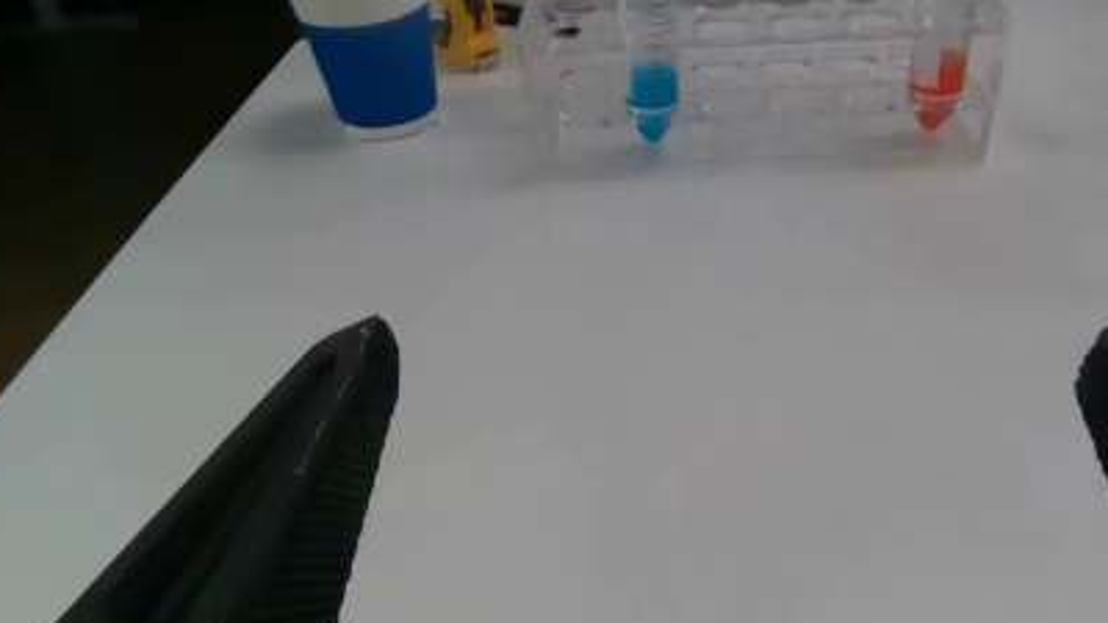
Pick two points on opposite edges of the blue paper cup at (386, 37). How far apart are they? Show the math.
True span ≈ 6.3 cm
Opposite edges: (311, 44), (430, 34)
Span in pixels = √((430 − 311)² + (44 − 34)²) = 119 px
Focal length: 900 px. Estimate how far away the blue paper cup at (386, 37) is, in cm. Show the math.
Depth = focal length × true span / span in pixels = 900 × 6.3 / 119 = 47.6 cm
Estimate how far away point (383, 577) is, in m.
0.281
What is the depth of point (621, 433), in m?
0.324
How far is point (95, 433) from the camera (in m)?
0.338
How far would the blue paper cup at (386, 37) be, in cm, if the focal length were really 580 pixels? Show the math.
Depth = focal length × true span / span in pixels = 580 × 6.3 / 119 = 30.7 cm
